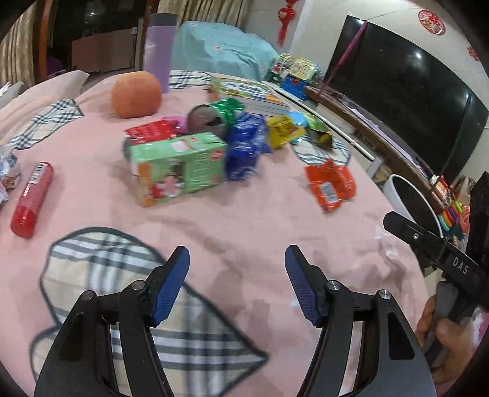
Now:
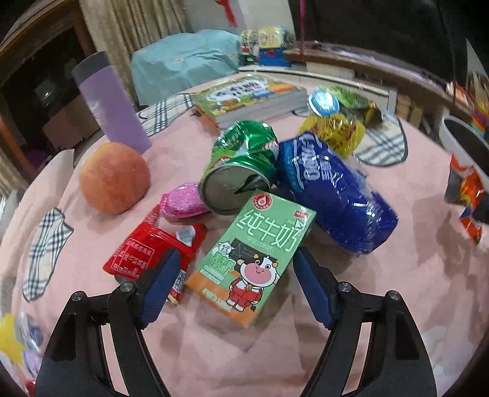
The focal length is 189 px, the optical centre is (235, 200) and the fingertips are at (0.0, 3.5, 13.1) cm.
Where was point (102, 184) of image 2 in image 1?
[130, 93]
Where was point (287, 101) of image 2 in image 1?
[270, 107]
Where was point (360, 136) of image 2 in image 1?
[299, 135]
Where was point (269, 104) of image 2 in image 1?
[257, 102]
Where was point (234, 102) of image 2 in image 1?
[237, 92]
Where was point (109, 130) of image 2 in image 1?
[149, 67]
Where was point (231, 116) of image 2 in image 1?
[228, 96]
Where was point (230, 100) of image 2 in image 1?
[235, 90]
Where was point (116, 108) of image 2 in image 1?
[162, 57]
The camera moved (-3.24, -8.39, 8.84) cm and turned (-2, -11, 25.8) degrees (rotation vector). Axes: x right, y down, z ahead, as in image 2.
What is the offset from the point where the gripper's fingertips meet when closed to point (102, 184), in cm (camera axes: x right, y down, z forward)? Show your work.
Same point in image 1: (130, 93)
Lens distortion: too large to triangulate
Depth ≈ 17.1 cm
Right of the camera ≈ -14.7 cm
Down from the camera ≈ -1.7 cm
From the fingertips = (right, down, depth) − fingertips = (-14.7, -1.7, 17.1) − (0.0, 3.5, 13.1) = (-14.7, -5.2, 4.0) cm
Would closing now pinch that exact spot? no
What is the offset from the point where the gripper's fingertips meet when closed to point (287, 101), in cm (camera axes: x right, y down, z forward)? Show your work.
Same point in image 1: (270, 107)
Lens distortion: too large to triangulate
Depth ≈ 25.3 cm
Right of the camera ≈ 8.0 cm
Down from the camera ≈ -15.1 cm
From the fingertips = (right, down, depth) − fingertips = (8.0, -15.1, 25.3) − (0.0, 3.5, 13.1) = (8.0, -18.6, 12.2) cm
Would closing now pinch that exact spot? no
